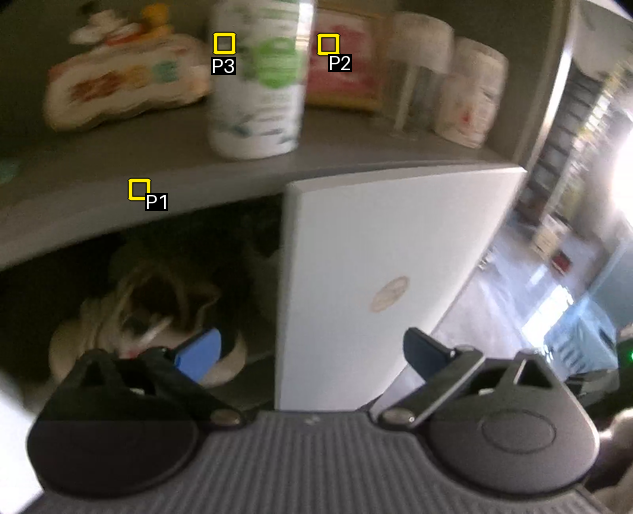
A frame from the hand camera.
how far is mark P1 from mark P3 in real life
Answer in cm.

11.5

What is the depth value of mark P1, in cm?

15.5

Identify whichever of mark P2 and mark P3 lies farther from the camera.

mark P2

